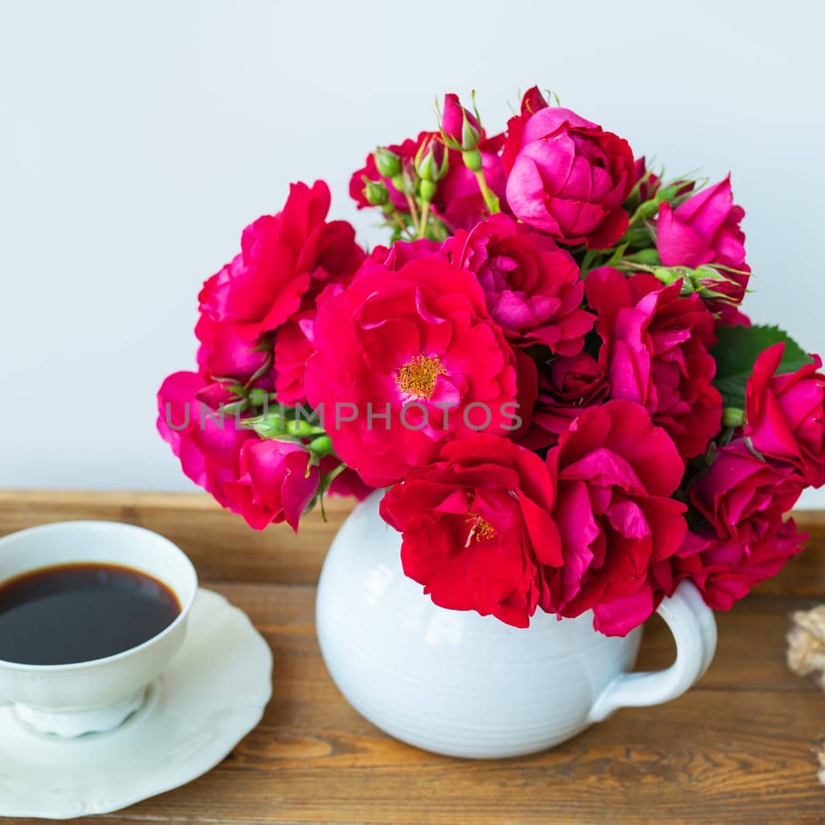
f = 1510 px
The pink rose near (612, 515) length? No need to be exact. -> 7 cm.
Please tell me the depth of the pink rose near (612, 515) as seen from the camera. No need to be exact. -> 48 cm.
